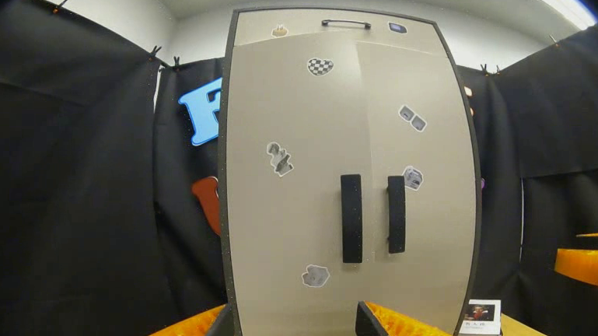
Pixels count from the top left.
whats closer to the camera the photo card at x=482, y=315 or the beige cabinet at x=295, y=148
The beige cabinet.
Give me the range from the camera to pixel x=212, y=129. Give it in inches. A rough figure will do. Don't use digits.
Forty-two inches.
How much distance lies between the photo card at x=482, y=315 and the beige cabinet at x=295, y=148, point to point? Give it in inches. A rough figure will do. Don't use digits.
Thirty inches.
So is pixel x=304, y=130 further from the camera than 20 inches, would you say?
Nope.
Pixel x=223, y=285 is how far from the camera? Give it in inches. A rough figure will do. Don't use digits.
Forty inches.
For this image, determine the depth of pixel x=178, y=84. Give it in inches. A rough figure will do. Don't use digits.
Forty-three inches.
